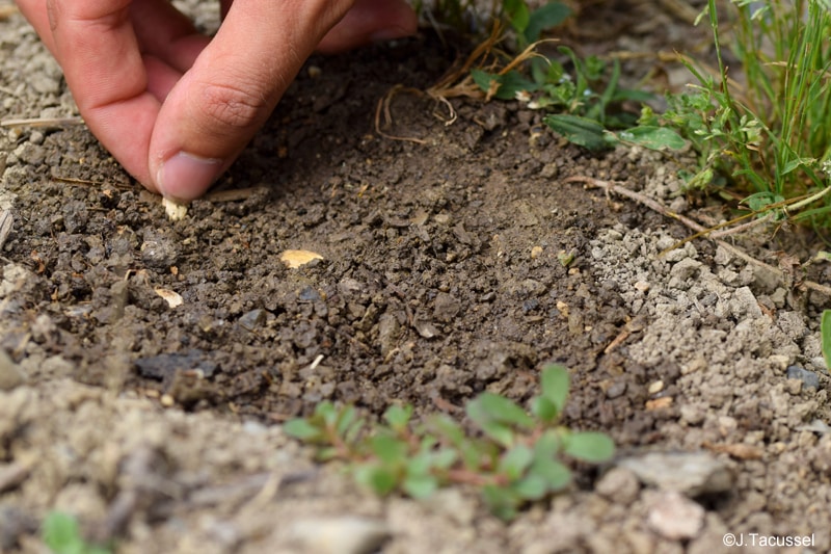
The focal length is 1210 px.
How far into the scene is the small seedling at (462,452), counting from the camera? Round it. 26 centimeters.
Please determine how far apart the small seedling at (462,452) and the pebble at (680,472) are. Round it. Somewhere around 5 centimeters.
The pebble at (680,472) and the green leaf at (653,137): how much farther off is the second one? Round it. 8 centimeters more distance.
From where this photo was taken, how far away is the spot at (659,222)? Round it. Estimated at 35 centimeters.
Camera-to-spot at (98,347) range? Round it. It's roughly 30 centimeters from the lens.
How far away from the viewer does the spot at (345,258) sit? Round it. Its depth is about 34 centimeters.
